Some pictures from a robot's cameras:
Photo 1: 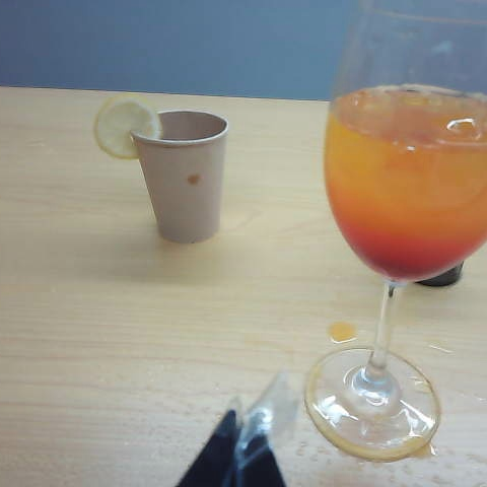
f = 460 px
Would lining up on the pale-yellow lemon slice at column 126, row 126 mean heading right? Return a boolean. False
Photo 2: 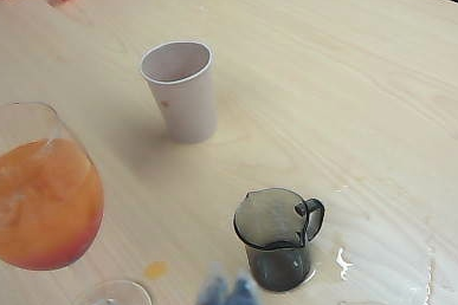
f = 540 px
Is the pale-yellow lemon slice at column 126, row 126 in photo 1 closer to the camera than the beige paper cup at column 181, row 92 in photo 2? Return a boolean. True
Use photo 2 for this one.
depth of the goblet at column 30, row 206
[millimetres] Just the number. 310
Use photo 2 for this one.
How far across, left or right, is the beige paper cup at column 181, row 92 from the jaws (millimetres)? left 97
